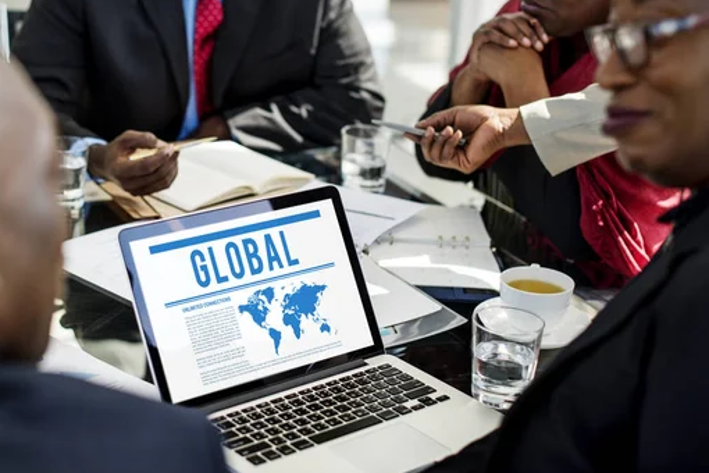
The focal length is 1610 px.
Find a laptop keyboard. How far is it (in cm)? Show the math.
Pixel: (323, 412)
Edge pixels: (223, 440), (431, 387)
Size in pixels = sqrt((431 - 223)^2 + (440 - 387)^2) = 215 px
Physical size: about 23.4 cm
Distance from the camera = focal length * physical size / size in pixels = 1610 * 23.4 / 215 = 175.2 cm
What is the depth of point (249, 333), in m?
1.79
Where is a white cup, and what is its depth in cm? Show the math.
Pixel: (538, 301)
Edge pixels: (501, 277), (569, 306)
Size in pixels = sqrt((569 - 501)^2 + (306 - 277)^2) = 74 px
Physical size: about 8.9 cm
Distance from the camera = focal length * physical size / size in pixels = 1610 * 8.9 / 74 = 193.6 cm
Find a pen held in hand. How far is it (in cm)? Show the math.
Pixel: (414, 131)
Edge pixels: (373, 121), (467, 143)
Size in pixels = sqrt((467 - 373)^2 + (143 - 121)^2) = 97 px
Physical size: about 13.5 cm
Distance from the camera = focal length * physical size / size in pixels = 1610 * 13.5 / 97 = 224.1 cm
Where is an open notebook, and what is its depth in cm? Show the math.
Pixel: (227, 175)
Edge pixels: (155, 195), (312, 174)
Size in pixels = sqrt((312 - 155)^2 + (195 - 174)^2) = 158 px
Physical size: about 22.7 cm
Distance from the camera = focal length * physical size / size in pixels = 1610 * 22.7 / 158 = 231.3 cm
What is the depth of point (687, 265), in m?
1.48
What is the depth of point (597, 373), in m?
1.52
